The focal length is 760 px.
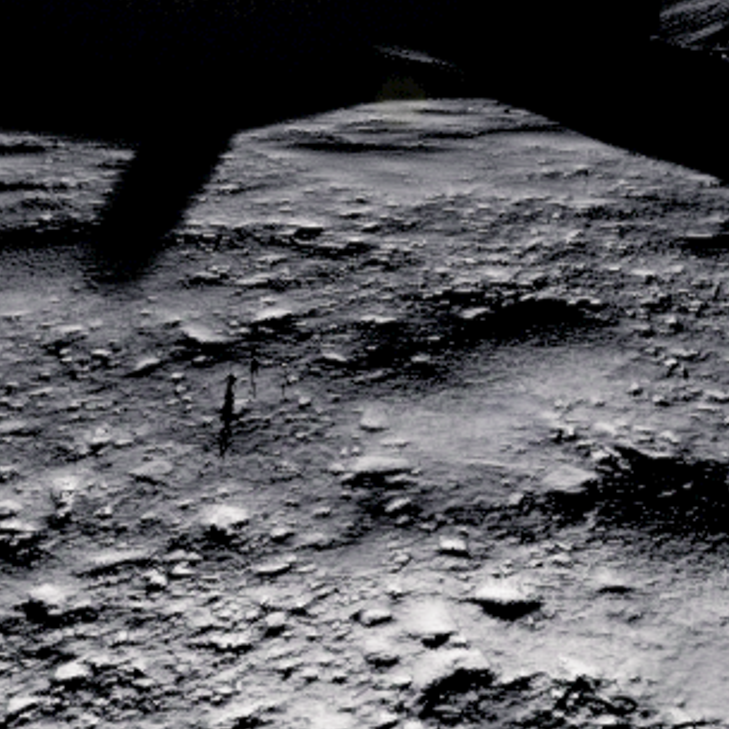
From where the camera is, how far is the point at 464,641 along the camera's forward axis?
1.40 metres

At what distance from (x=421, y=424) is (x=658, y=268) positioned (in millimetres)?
1577

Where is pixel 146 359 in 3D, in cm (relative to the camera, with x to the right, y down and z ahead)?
(-66, -4, 249)

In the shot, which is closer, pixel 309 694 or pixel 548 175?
pixel 309 694

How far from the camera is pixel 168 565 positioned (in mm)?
1704

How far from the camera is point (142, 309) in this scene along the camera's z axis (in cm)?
282

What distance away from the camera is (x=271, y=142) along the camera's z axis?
555 cm

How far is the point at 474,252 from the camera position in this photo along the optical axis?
10.9ft

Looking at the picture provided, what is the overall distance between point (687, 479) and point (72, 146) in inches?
190

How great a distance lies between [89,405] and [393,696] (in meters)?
1.33

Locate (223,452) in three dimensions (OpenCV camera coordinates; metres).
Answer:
(-0.34, 0.20, 2.04)

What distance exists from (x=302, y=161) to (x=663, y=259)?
8.55 ft

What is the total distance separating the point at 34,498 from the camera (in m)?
1.94

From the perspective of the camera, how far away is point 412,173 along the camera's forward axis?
4.63 meters

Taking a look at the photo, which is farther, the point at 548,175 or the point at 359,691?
the point at 548,175

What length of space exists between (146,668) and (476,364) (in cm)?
130

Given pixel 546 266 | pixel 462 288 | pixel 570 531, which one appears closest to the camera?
pixel 570 531

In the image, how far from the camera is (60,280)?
3083mm

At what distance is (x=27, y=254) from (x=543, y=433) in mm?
2385

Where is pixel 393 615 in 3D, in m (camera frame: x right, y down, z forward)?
(0.06, 0.44, 1.48)

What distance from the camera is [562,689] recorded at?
1.30 m

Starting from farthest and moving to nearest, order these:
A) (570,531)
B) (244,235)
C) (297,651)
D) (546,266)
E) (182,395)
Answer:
(244,235), (546,266), (182,395), (570,531), (297,651)
